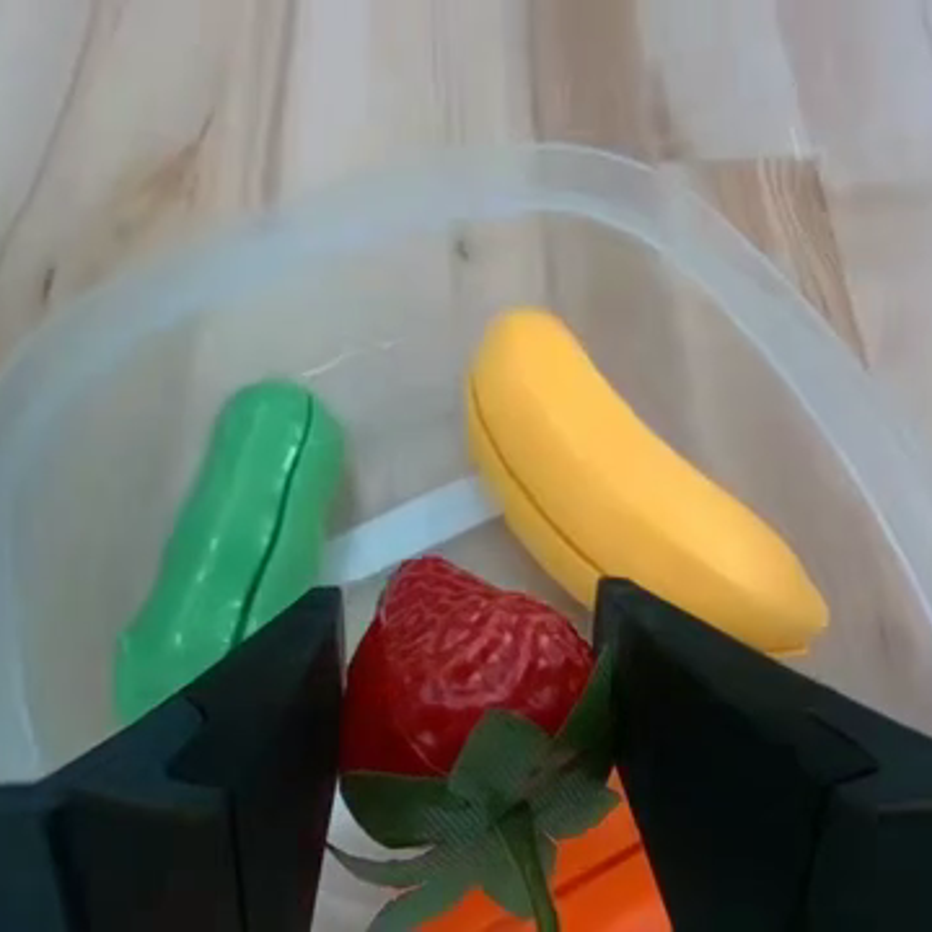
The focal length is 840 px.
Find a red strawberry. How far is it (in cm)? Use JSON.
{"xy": [469, 651], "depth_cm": 9.8}
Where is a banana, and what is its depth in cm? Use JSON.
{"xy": [614, 508], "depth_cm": 16.2}
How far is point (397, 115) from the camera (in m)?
0.266
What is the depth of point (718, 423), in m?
0.211
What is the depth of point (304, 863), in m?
0.079
